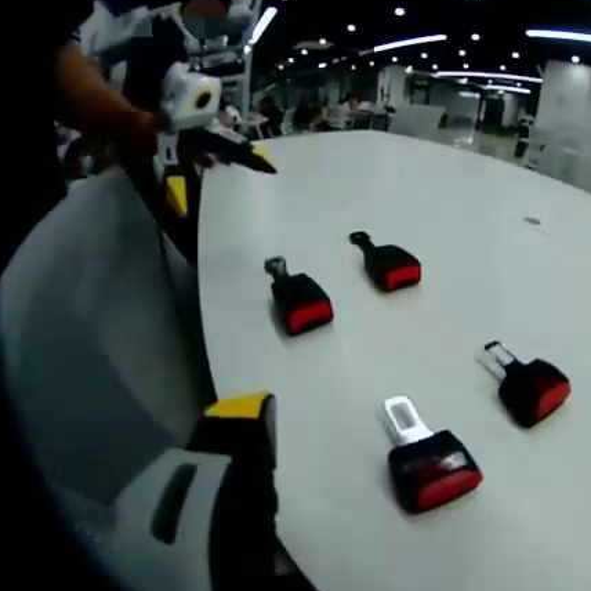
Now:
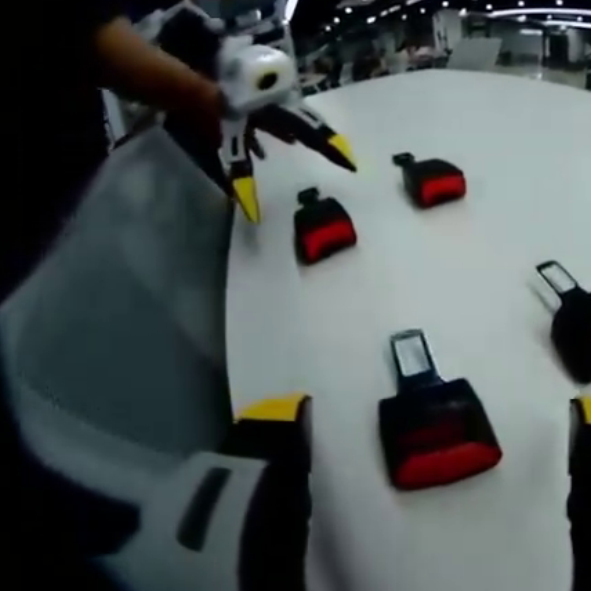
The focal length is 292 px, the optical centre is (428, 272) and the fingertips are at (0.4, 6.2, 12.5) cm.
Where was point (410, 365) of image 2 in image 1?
[403, 423]
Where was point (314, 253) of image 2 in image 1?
[296, 327]
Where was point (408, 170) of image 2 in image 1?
[366, 252]
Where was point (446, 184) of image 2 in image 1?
[406, 273]
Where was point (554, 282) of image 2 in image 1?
[498, 357]
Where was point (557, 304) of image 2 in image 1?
[502, 374]
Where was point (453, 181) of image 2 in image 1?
[412, 271]
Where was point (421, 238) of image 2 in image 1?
[386, 319]
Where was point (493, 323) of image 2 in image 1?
[455, 390]
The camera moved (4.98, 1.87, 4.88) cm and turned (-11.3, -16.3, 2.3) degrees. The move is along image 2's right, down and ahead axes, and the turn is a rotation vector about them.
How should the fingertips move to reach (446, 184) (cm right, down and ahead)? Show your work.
Same point in image 1: (406, 273)
Lens distortion: small
Corrected for the turn = (406, 273) rotated by (11.3, 16.3, -2.3) degrees = (490, 213)
Shift in x = 490 − 446 = 44 px
Pixels from centre = 490 − 428 = 62 px
Depth = (focal length × move right − pixels from centre × move ahead) / shift = (292 × 4.98 − 62 × 4.88) / 44 = (1454.16 − 302.56) / 44 = 1151.6 / 44 = 26.2 cm
Right of the camera ≈ 1.7 cm
Down from the camera ≈ -8.2 cm
Offset = (right, down, depth) − fingertips = (1.7, -8.2, 26.2) − (0.4, 6.2, 12.5) = (1.3, -14.4, 13.7) cm
Between the fingers? no
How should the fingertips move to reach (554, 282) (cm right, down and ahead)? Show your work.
Same point in image 1: (498, 357)
Lens distortion: too large to triangulate
Estimated depth ≈ 18.7 cm
Right of the camera ≈ 8.7 cm
Down from the camera ≈ 0.7 cm
Offset = (right, down, depth) − fingertips = (8.7, 0.7, 18.7) − (0.4, 6.2, 12.5) = (8.3, -5.5, 6.2) cm
Between the fingers? no
